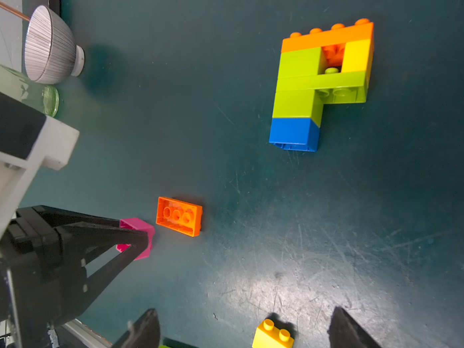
Up or down from the gripper's aim in the wrist cam: how far to the brick letter?
1) up by 8 centimetres
2) down by 8 centimetres
1) up by 8 centimetres
Do we move right or left to line up with the brick letter?
1) left
2) right
2) right
Estimate how much forward motion is left before the fingertips come level with the brick letter.
1) 31 centimetres
2) 20 centimetres
3) 12 centimetres
4) 50 centimetres
3) 12 centimetres
